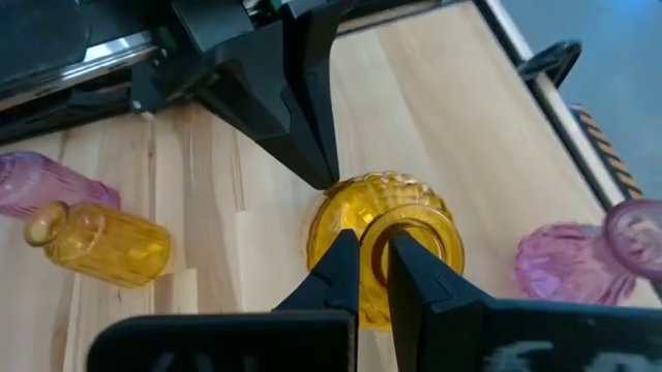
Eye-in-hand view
Question: The small amber vase near (97, 241) width?
(A) 29.7 cm
(B) 5.9 cm
(C) 17.3 cm
(D) 10.1 cm
Answer: (B)

